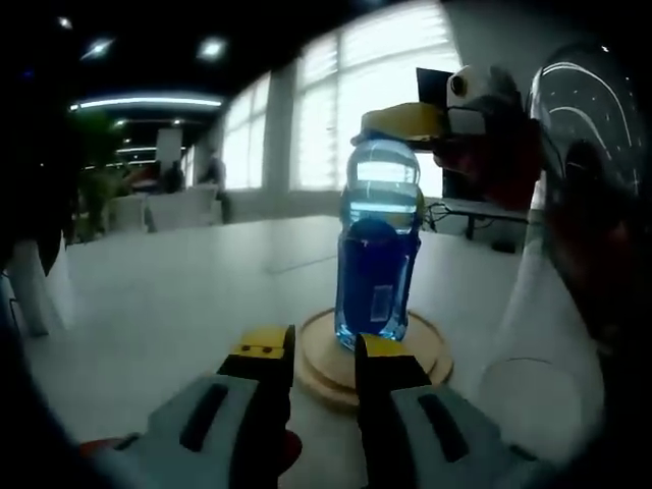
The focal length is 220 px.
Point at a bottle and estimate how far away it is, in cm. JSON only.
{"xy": [381, 203], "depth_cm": 14.5}
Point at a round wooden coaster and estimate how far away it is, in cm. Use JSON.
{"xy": [324, 367], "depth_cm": 16.3}
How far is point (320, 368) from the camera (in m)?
0.16
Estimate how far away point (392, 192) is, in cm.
14.3
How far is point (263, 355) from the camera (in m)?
0.08
